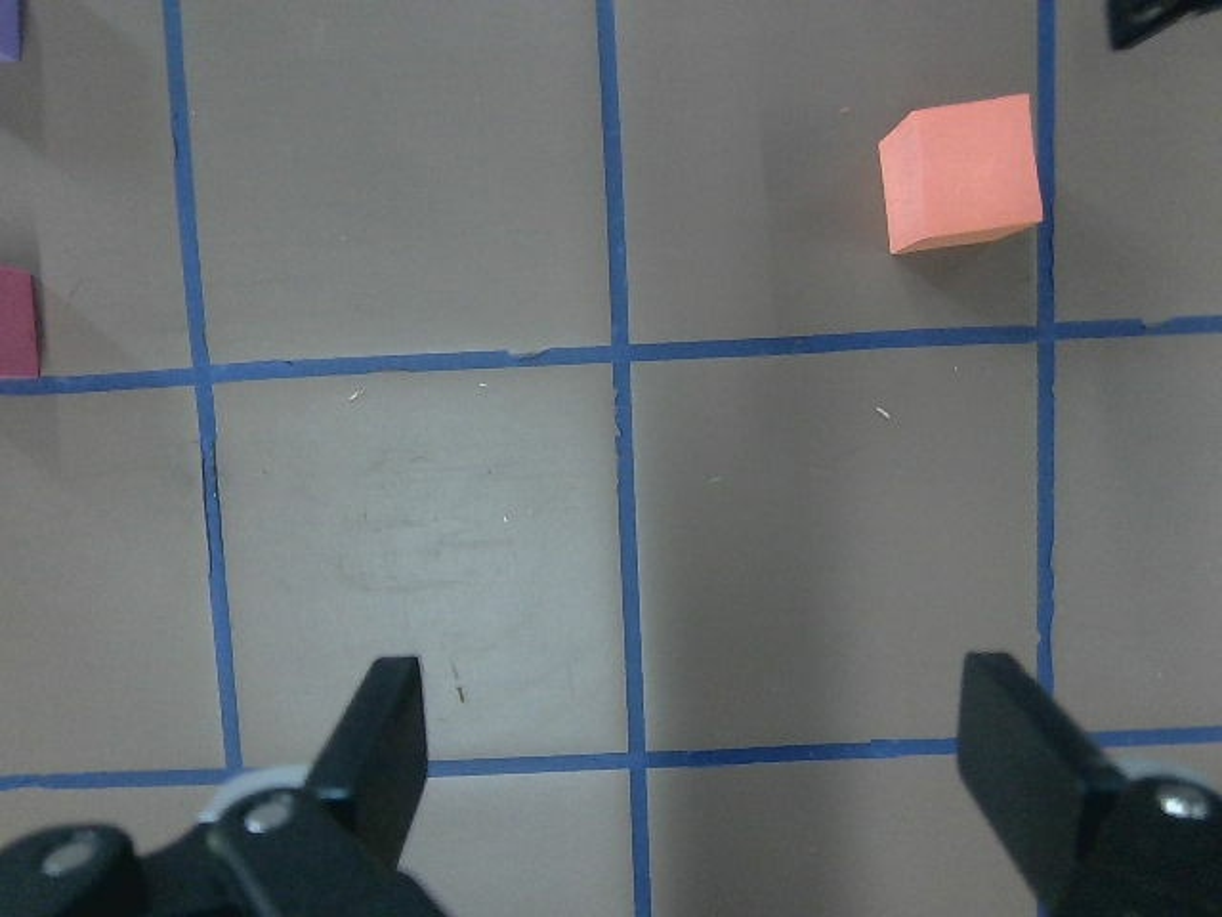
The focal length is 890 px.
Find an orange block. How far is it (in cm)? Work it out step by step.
Pixel: (961, 182)
Opposite edges: (885, 184), (1034, 163)
Size in the image = sqrt((1034 - 885)^2 + (184 - 163)^2) = 150 px
Actual size ≈ 7.6 cm
Distance from the camera = focal length * actual size / size in the image = 890 * 7.6 / 150 = 45.1 cm
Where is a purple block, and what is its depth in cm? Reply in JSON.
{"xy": [10, 56], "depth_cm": 48.8}
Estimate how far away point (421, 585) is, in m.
0.519
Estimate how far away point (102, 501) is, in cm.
51.6
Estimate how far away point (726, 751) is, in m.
0.525
